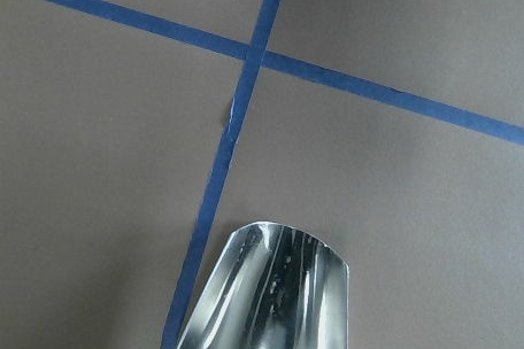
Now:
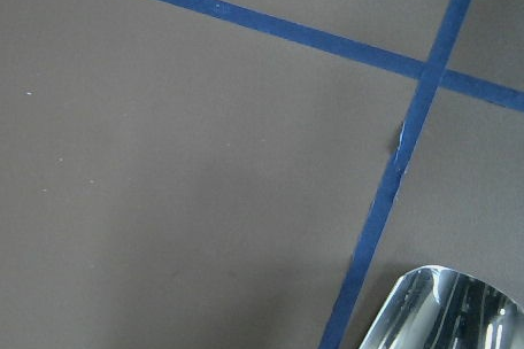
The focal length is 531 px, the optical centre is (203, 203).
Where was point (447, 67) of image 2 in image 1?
[267, 48]
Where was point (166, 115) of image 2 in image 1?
[17, 98]
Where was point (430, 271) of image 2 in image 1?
[259, 226]
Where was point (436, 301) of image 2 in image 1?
[265, 252]
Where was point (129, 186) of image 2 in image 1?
out of view
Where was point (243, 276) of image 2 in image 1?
[100, 244]
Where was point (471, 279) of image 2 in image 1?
[293, 230]
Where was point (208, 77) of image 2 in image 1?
[55, 61]
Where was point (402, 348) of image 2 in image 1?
[238, 294]
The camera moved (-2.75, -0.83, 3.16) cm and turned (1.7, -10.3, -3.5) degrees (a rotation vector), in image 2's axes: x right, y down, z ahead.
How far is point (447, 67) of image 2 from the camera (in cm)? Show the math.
Match in image 1: (267, 48)
Lens distortion: small
Without the rotation = (267, 48) rotated by (-1.7, 10.3, 3.5) degrees = (375, 66)
Parallax in x = 375 - 447 = -72 px
Pixels from centre = 375 - 203 = 172 px
Depth = (focal length * move right - pixels from centre * move ahead) / parallax = (531 * (-2.75) - 172 * 3.16) / (-72) = (-1460.25 - 543.52) / (-72) = -2003.77 / (-72) = 27.8 cm
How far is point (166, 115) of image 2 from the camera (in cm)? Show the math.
Match in image 1: (17, 98)
Lens distortion: small
Without the rotation = (17, 98) rotated by (-1.7, 10.3, 3.5) degrees = (125, 111)
Parallax in x = 125 - 166 = -41 px
Pixels from centre = 125 - 203 = -78 px
Depth = (focal length * move right - pixels from centre * move ahead) / parallax = (531 * (-2.75) - (-78) * 3.16) / (-41) = (-1460.25 - (-246.48)) / (-41) = -1213.77 / (-41) = 29.6 cm
